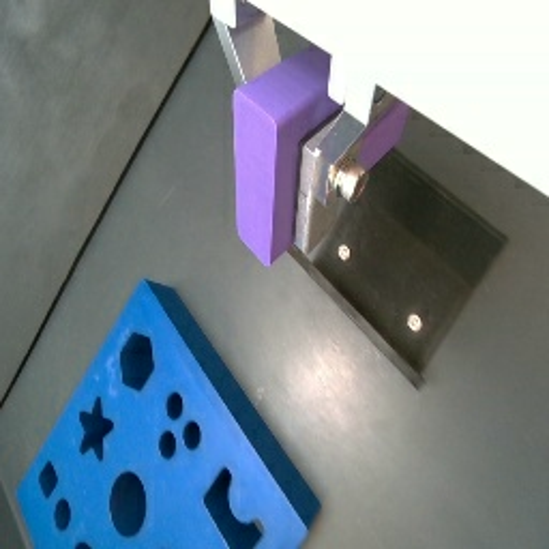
Input: What's the z-distance of the spot at x=247, y=419 from the camera?
Output: Around 11.8 in
Input: What depth would a depth sensor at the camera report for the spot at x=314, y=297?
Output: Around 12.7 in
Input: How far apart, point to point, are the spot at x=161, y=449 and the spot at x=372, y=460?
Output: Around 7.4 in
Input: What's the range from the camera to the spot at x=149, y=209?
Output: Around 16.1 in
Input: Is the spot at x=161, y=449 farther from the camera than the spot at x=54, y=198, or is it the other way around?
Output: The spot at x=54, y=198
Input: Please give distance of the spot at x=314, y=297 from the spot at x=54, y=198.
Output: Around 12.8 in
Input: i need the depth for the spot at x=166, y=419
Output: Around 12.0 in
Input: What distance is there between the spot at x=247, y=419 and the spot at x=149, y=209?
Output: Around 9.0 in
